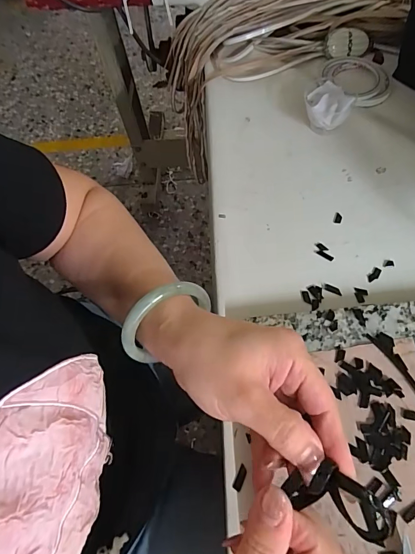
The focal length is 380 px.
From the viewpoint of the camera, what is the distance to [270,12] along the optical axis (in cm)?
51.8

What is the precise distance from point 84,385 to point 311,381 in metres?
0.13

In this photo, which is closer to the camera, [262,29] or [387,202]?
[387,202]

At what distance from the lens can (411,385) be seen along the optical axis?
1.053ft

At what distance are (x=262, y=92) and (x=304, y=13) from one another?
0.13 metres

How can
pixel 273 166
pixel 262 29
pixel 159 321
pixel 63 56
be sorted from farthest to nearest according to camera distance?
pixel 63 56
pixel 262 29
pixel 273 166
pixel 159 321

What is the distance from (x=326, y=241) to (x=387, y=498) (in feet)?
0.79

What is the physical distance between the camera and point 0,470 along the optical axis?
0.665 feet

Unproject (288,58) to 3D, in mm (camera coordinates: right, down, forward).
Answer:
(122, -325, 523)

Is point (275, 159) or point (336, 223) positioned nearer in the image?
point (336, 223)

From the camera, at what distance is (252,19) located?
526mm

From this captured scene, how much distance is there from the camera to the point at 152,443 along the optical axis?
0.44m

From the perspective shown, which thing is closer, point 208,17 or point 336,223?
point 336,223

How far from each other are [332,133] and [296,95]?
0.273ft

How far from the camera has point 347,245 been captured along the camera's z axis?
1.339ft

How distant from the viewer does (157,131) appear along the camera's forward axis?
1.45 metres

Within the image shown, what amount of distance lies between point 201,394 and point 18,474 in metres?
0.10

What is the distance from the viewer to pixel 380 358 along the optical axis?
332 millimetres

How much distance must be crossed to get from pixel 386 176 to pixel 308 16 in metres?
0.28

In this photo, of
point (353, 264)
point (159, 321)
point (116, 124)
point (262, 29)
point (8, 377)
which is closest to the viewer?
point (8, 377)

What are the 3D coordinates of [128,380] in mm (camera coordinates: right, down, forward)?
(-97, 127, 505)

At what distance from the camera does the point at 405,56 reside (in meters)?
0.45

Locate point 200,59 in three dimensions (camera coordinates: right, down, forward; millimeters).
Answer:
(-9, -343, 566)
